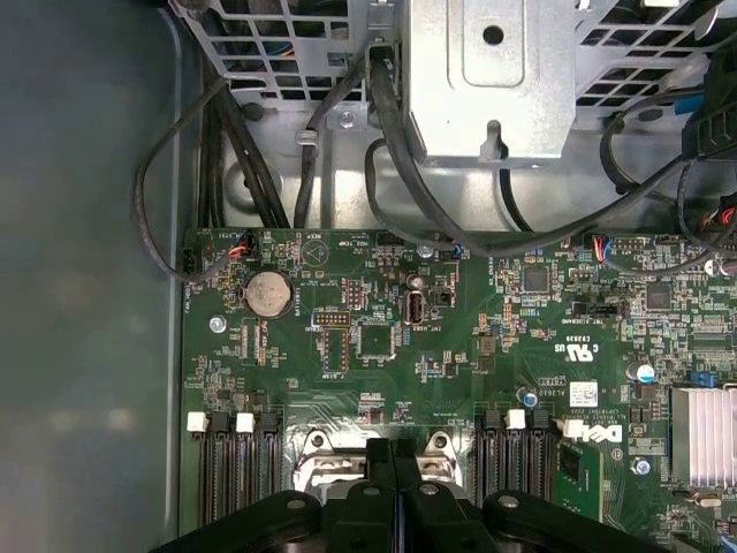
Which is at a greater distance from the camera, the spot at pixel [180, 335] or the spot at pixel [381, 97]? Answer in a sentence.
Of the spot at pixel [180, 335] and the spot at pixel [381, 97], the camera is farther from the spot at pixel [180, 335].
Which is at a greater distance from the camera, the spot at pixel [288, 106] or the spot at pixel [437, 30]? Answer in a sentence.
Of the spot at pixel [288, 106] and the spot at pixel [437, 30], the camera is farther from the spot at pixel [288, 106].
what is distance of the spot at pixel [228, 483] to the camera
(in millimetres) No need to be exact. Answer in a sentence.
The range from the camera to the spot at pixel [228, 483] is 204mm.
Let me know the depth of the spot at pixel [289, 149]. (in millimetres) No need to be exact. Answer in a sentence.
Measured from the camera, the spot at pixel [289, 149] is 229mm away.
Estimate the real-world distance between the spot at pixel [381, 97] and the spot at pixel [437, 30]. (in millimetres) No need to be exact. Answer in a sentence.
Going straight from the spot at pixel [381, 97] to the spot at pixel [437, 30] covers 24mm.
